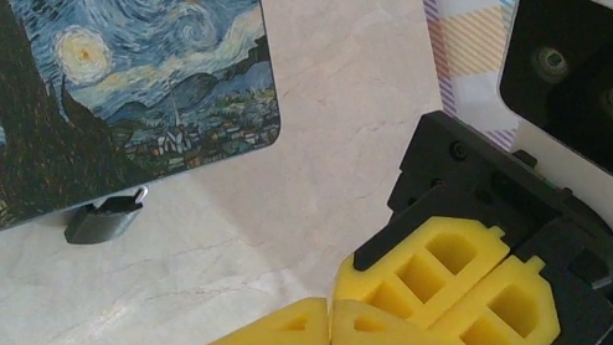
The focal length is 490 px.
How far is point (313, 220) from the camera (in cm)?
43.2
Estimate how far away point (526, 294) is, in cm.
11.4
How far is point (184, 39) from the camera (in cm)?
23.8
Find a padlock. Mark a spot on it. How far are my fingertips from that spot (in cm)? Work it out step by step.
Where the fingertips would meet: pixel (330, 326), depth ≈ 9.3 cm
Padlock: pixel (104, 216), depth ≈ 24.9 cm
Forward = object depth - fingertip depth = 24.9 - 9.3 = 15.6 cm
Right of the fingertips ≈ -11.5 cm
Down from the fingertips ≈ 0.3 cm
Distance = √(forward² + right² + down²) = √(15.6² + (-11.5)² + 0.3²) = 19.4 cm
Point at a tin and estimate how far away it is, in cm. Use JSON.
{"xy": [87, 42], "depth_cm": 19.9}
